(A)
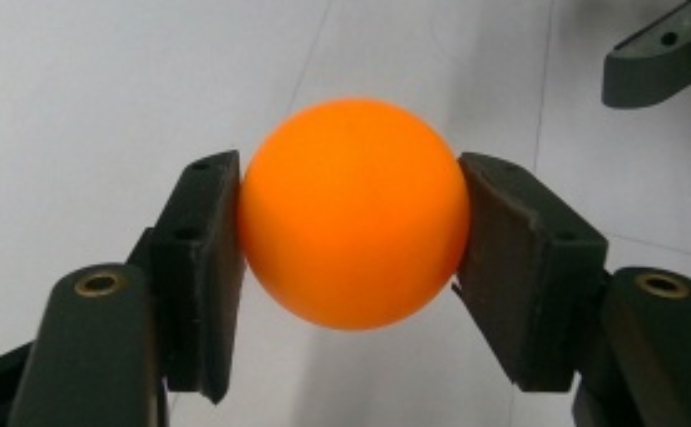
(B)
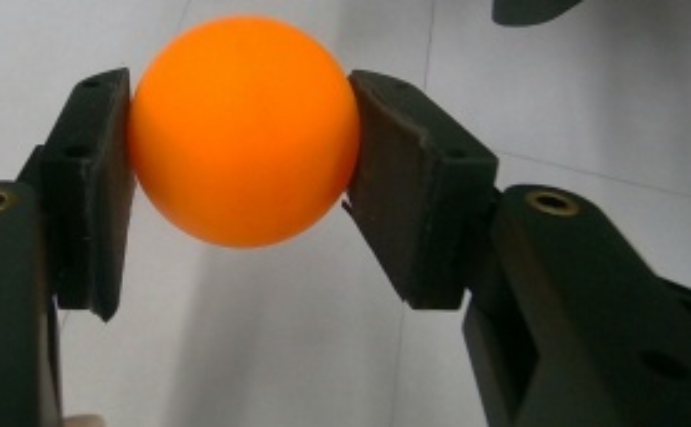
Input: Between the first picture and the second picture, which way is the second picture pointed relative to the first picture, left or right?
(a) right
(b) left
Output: a
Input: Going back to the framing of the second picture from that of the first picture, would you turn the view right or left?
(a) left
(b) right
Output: b
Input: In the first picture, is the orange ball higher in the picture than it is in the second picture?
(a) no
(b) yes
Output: a
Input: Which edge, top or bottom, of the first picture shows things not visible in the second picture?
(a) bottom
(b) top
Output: b
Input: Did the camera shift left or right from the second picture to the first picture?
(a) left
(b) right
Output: a
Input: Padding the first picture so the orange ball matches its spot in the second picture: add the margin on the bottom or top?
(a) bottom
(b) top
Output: a
